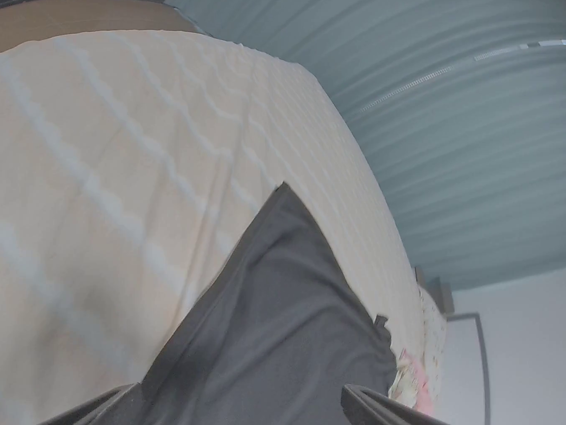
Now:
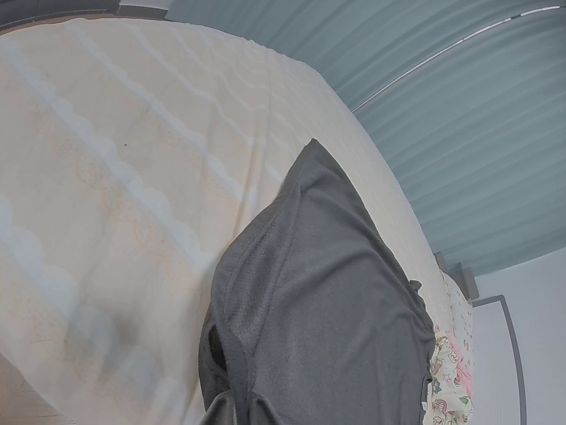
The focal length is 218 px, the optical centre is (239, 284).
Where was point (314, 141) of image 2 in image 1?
[284, 185]
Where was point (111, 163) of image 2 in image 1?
[40, 285]
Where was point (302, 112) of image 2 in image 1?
[282, 138]
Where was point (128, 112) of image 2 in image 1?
[56, 202]
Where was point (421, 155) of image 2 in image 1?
[412, 169]
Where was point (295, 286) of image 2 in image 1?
[228, 378]
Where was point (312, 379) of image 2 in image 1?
out of view
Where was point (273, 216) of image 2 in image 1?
[210, 313]
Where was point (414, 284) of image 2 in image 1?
[380, 320]
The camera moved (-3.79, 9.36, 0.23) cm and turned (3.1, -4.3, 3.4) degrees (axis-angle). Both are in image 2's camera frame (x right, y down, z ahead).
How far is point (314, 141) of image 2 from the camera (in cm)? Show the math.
In image 1: (284, 185)
Lens distortion: too large to triangulate
Depth ≈ 29.2 cm
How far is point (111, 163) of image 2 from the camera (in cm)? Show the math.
In image 1: (40, 285)
Lens distortion: too large to triangulate
Depth ≈ 12.0 cm
